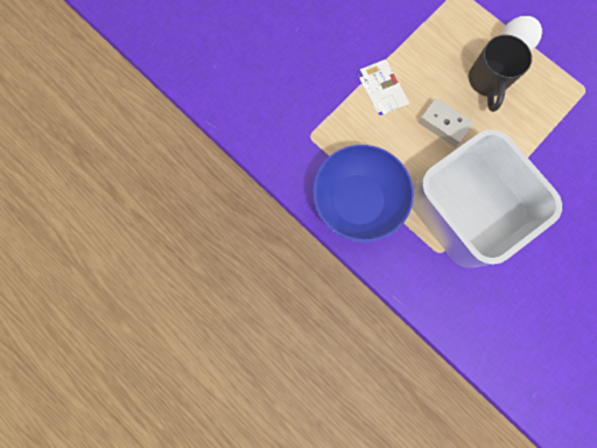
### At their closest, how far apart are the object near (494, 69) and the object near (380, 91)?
10.6 cm

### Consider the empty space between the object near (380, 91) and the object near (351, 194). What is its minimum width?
8.3 cm

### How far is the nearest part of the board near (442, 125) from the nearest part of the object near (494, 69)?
2.9 cm

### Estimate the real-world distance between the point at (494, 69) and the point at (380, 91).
19.2 cm

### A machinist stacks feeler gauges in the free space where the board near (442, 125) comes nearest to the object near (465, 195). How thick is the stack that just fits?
0.8 cm

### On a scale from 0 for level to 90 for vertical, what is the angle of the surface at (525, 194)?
90 degrees

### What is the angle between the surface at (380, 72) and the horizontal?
0 degrees

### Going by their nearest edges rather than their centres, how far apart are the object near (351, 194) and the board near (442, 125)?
9.3 cm

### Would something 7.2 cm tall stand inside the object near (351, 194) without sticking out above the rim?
no

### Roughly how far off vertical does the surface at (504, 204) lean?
90 degrees

